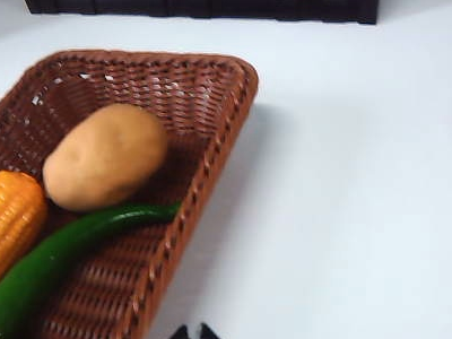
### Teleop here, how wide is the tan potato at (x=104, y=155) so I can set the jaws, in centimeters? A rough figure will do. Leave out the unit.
6

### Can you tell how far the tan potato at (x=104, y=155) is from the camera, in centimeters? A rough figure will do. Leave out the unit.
33

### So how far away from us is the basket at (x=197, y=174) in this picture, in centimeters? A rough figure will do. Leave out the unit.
31

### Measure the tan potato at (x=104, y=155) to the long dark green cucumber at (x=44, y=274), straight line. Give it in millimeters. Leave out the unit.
84

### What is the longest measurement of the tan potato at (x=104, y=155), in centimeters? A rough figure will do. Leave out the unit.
9

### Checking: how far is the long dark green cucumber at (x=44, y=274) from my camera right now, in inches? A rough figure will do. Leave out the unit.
12

